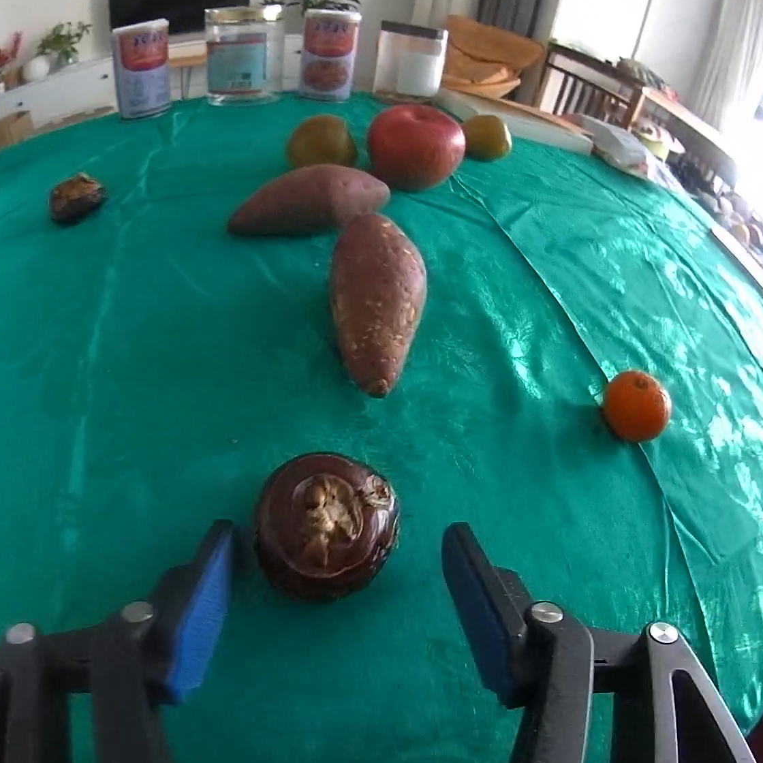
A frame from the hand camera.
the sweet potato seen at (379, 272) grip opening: 1.4 inches
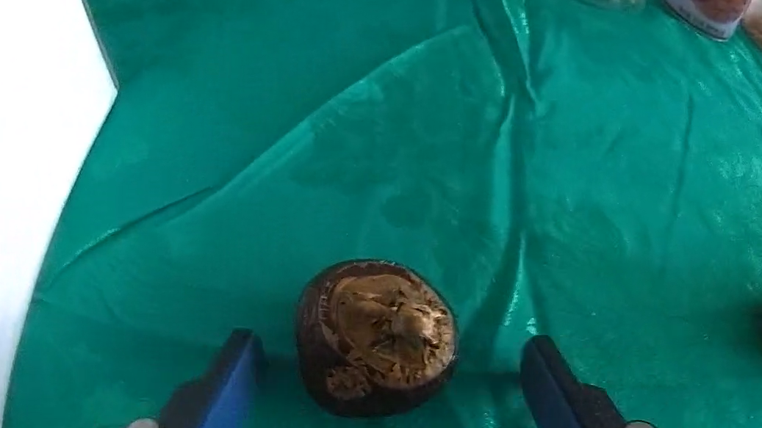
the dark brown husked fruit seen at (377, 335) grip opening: 1.5 inches
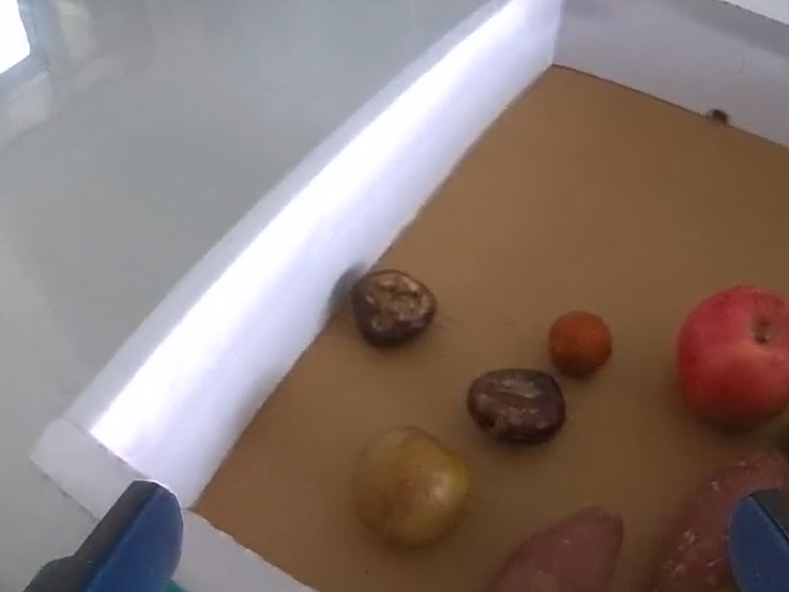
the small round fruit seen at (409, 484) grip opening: 1.8 inches
